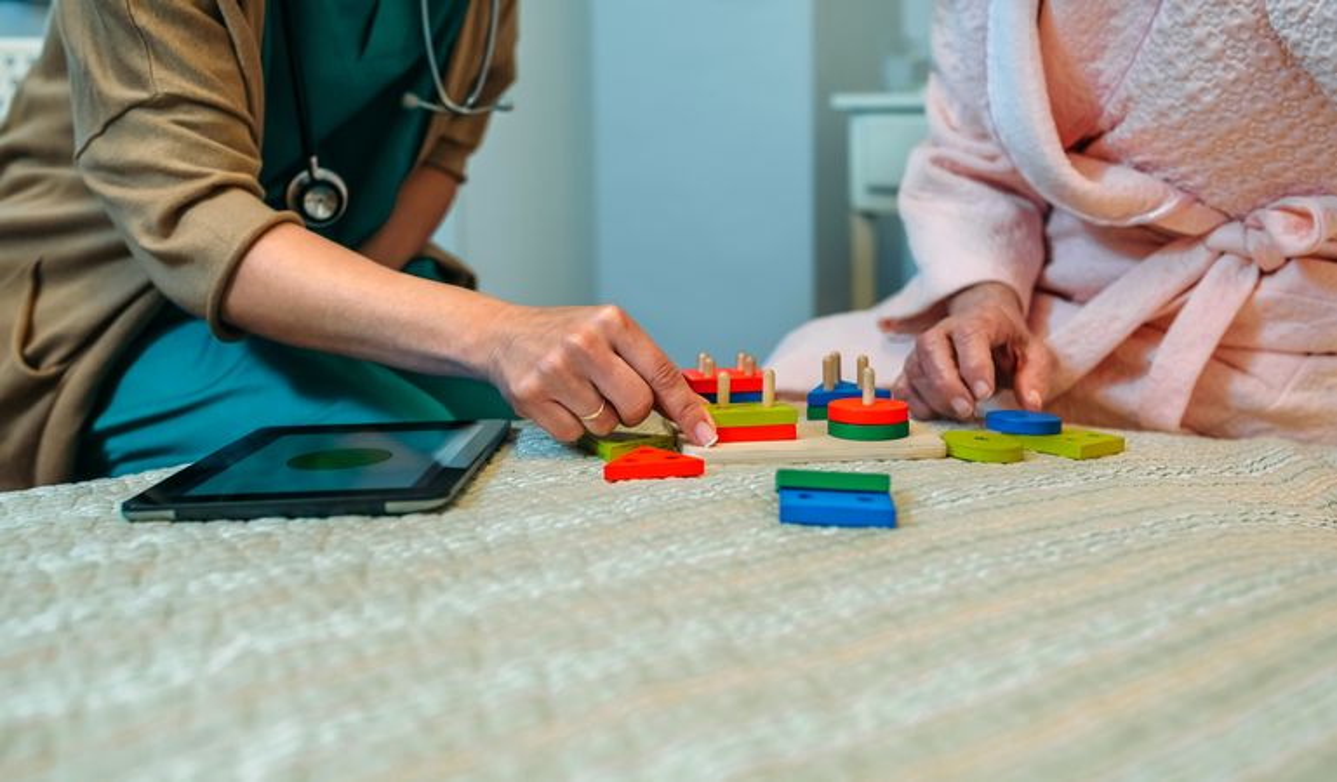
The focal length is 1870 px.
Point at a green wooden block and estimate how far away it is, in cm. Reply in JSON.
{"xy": [833, 480], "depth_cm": 102.4}
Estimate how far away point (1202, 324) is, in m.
1.364
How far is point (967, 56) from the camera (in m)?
1.466
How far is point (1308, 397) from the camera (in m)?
1.371
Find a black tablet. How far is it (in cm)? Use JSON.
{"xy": [325, 473], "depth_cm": 108.4}
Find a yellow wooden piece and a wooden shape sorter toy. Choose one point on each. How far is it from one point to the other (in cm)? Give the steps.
Yellow wooden piece: at (1073, 444), depth ≈ 117.1 cm
Wooden shape sorter toy: at (804, 433), depth ≈ 120.4 cm
Gap across the image ≈ 16.7 cm
Depth gap = 120.4 - 117.1 = 3.3 cm
Total distance = √(gap across the image² + depth gap²) = √(16.7² + 3.3²) = 17.0 cm
